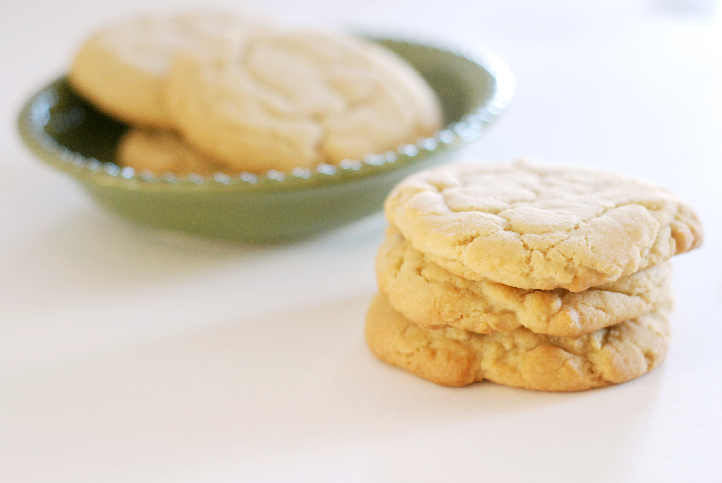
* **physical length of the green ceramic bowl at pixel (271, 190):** 16cm.
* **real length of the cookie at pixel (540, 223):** 9cm.
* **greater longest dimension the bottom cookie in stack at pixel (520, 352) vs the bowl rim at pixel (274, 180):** The bowl rim.
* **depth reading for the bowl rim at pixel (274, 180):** 35cm.
